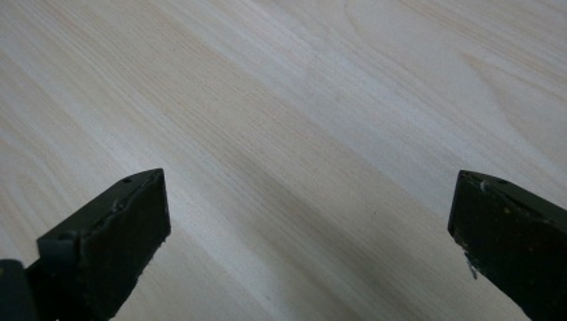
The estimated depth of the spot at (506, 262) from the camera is 70 mm.
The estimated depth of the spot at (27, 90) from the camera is 175 mm.
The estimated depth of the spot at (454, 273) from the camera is 122 mm.
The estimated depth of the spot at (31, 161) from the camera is 165 mm.
